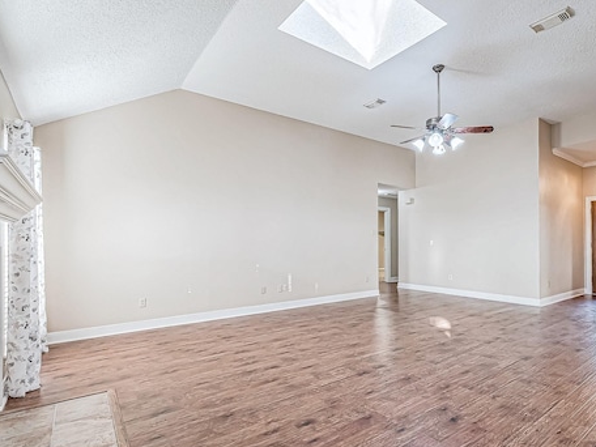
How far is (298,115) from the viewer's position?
651cm

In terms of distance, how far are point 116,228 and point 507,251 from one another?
6.58 metres

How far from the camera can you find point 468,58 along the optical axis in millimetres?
4230

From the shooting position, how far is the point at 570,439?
76.4 inches

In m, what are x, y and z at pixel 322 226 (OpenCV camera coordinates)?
(0.50, 0.07, 6.94)

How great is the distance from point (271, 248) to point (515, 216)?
4596 mm

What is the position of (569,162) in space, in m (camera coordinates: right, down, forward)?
(5.69, -1.28, 7.00)

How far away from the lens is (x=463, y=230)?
7.41 m

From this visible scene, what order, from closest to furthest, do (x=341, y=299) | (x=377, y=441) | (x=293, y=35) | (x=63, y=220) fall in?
(x=377, y=441), (x=293, y=35), (x=63, y=220), (x=341, y=299)

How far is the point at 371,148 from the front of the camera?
25.7 feet

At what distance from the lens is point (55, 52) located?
3233 mm

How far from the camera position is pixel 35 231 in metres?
3.63

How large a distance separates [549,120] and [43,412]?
8011 millimetres

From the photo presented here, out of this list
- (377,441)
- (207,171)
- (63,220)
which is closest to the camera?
(377,441)

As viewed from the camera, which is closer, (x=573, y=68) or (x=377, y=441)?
(x=377, y=441)

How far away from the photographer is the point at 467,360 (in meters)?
3.41

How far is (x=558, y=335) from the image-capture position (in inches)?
164

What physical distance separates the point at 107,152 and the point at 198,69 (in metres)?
1.59

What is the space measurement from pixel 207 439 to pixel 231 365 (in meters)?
1.34

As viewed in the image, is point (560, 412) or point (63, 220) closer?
point (560, 412)

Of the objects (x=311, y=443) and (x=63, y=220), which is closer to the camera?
(x=311, y=443)

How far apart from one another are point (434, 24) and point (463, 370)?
346 cm

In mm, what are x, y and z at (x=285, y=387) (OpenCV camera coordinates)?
(-87, 1365, 2996)
